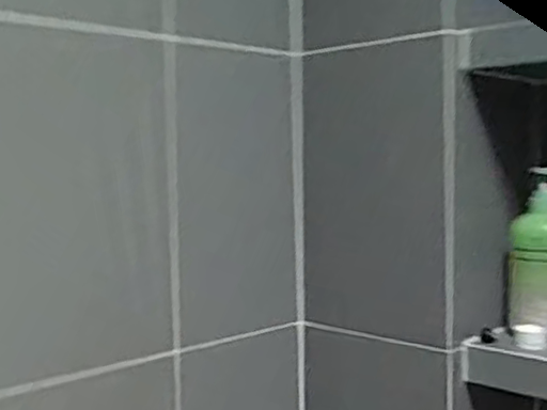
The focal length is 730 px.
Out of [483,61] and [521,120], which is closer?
[483,61]

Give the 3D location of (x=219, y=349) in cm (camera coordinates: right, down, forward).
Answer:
(-7.4, 20.0, 100.7)

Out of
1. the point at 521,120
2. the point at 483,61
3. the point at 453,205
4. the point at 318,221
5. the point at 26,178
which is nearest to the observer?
the point at 26,178

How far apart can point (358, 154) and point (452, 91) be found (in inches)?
14.33

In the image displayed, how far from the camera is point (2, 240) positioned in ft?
3.078

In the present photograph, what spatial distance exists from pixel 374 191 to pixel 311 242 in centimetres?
23.8

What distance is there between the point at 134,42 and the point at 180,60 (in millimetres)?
142

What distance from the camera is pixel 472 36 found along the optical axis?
94.4cm

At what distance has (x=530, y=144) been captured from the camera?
123.9 centimetres

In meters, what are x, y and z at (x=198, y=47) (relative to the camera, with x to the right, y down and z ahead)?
(-0.103, -0.215, 0.997)

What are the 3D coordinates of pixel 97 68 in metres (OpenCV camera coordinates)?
(-0.210, -0.163, 0.867)

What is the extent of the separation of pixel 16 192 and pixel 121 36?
0.751ft

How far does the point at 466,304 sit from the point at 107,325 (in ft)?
2.685

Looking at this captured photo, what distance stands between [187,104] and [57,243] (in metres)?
0.381

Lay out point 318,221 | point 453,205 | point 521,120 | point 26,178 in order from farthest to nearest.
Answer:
point 318,221 > point 453,205 > point 521,120 > point 26,178

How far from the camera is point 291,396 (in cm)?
101.1

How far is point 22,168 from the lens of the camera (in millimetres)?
852

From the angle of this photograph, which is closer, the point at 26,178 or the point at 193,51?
the point at 26,178

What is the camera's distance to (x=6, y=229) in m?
0.924

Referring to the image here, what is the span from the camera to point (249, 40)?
1049mm

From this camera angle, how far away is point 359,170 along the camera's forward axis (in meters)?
1.404

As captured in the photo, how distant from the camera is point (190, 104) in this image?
1222 millimetres

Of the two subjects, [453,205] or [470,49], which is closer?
[470,49]
